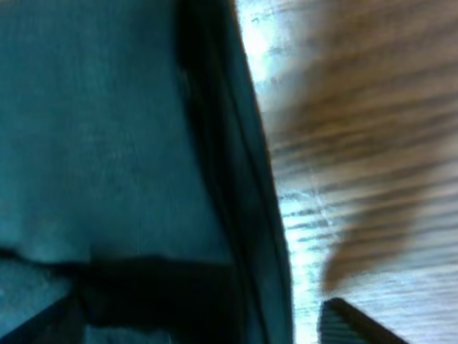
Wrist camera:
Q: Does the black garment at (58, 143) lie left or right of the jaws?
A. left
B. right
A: A. left
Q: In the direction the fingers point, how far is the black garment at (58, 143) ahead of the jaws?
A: 1.2 centimeters
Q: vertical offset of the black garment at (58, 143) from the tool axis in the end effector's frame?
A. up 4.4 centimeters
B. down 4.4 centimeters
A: A. up 4.4 centimeters
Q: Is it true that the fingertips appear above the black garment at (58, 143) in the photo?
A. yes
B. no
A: B. no
